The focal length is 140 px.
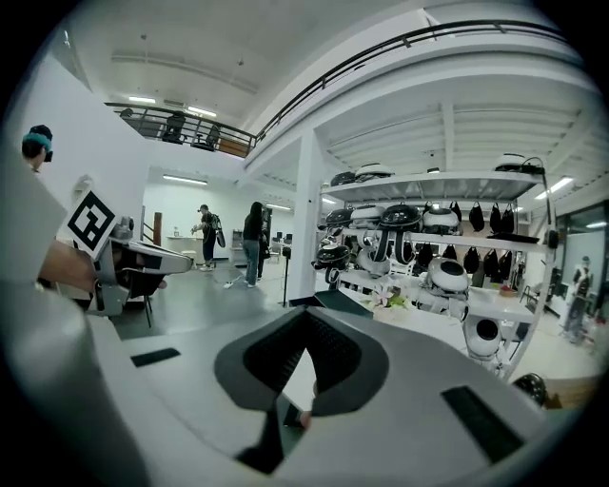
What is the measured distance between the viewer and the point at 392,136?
1.697 metres

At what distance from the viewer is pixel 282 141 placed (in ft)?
6.736

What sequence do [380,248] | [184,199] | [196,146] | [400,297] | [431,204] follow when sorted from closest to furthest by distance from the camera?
[400,297] < [380,248] < [431,204] < [196,146] < [184,199]

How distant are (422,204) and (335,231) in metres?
1.018

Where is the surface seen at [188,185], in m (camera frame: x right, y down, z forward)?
(-3.576, -1.574, 3.526)

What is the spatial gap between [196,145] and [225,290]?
3518mm

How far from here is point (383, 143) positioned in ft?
6.229

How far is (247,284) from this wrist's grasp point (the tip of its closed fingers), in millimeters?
3093

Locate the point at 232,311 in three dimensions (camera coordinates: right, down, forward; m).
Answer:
(-1.029, 1.035, 1.745)

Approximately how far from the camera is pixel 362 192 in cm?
140.0

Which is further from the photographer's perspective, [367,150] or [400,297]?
[367,150]

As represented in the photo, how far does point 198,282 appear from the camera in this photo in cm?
241.2

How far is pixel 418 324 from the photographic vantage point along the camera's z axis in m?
0.486

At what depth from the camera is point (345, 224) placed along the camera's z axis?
4.731 ft

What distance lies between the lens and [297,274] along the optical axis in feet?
5.301

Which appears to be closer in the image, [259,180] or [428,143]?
[428,143]

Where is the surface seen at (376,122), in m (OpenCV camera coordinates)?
(0.923, -1.530, 1.518)

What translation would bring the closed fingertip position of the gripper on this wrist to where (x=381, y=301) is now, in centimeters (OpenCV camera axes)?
(29.9, 20.5, 40.1)

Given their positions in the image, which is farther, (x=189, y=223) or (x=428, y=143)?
(x=189, y=223)

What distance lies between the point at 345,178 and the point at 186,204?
4.562 meters

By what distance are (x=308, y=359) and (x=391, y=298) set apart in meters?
0.401

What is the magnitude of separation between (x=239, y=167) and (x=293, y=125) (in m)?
2.320

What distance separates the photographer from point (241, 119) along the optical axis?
15.039 ft

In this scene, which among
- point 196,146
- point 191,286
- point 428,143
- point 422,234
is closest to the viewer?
point 422,234

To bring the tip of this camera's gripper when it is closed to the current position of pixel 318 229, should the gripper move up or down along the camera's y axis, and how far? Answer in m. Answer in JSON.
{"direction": "up", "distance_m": 0.131}

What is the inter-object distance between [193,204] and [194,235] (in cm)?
92.8

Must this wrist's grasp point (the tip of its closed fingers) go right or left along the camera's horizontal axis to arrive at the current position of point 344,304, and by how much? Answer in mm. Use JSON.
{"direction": "right", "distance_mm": 165}
